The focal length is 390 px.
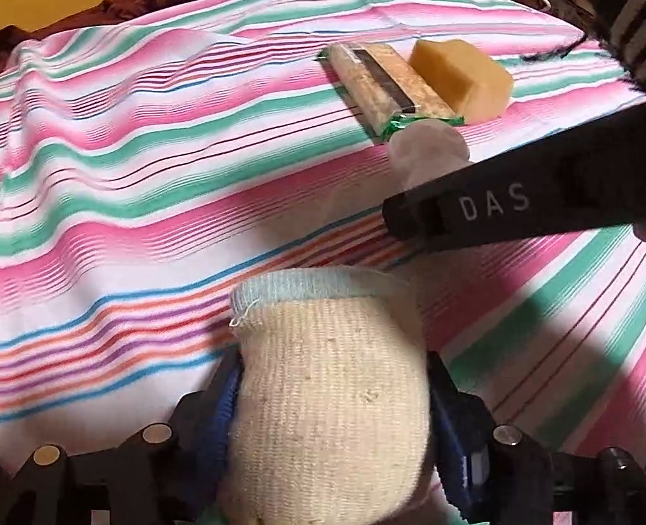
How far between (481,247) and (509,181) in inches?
4.27

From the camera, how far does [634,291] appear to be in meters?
0.164

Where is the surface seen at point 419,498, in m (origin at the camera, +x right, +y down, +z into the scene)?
(0.023, 0.059, 0.082)

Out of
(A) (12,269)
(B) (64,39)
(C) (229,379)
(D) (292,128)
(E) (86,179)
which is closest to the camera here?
(C) (229,379)

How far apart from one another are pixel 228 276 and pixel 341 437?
0.089 m

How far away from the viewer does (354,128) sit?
217 mm

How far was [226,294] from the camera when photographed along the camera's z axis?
0.480 ft

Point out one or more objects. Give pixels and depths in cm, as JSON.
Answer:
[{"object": "green-edged snack packet", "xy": [391, 86], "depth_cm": 21.5}, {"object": "whitish crumpled wad", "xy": [428, 150], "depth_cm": 16.1}, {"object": "cream knitted glove", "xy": [332, 413], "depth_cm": 8.4}, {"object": "counter", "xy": [117, 167], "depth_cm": 18.1}, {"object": "yellow block", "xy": [462, 81], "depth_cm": 21.1}]

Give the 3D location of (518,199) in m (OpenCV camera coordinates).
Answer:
(0.039, -0.012, 0.070)

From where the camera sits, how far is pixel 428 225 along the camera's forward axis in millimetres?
96

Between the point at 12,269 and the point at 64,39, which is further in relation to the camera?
the point at 64,39

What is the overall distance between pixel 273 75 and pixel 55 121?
0.147m

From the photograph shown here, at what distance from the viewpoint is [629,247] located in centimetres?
18.3

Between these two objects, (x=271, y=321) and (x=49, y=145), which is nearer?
(x=271, y=321)

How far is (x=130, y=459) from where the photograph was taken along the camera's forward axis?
6.6cm

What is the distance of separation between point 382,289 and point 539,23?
1.835 ft

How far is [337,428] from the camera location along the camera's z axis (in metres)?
0.081

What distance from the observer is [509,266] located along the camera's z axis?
0.167m
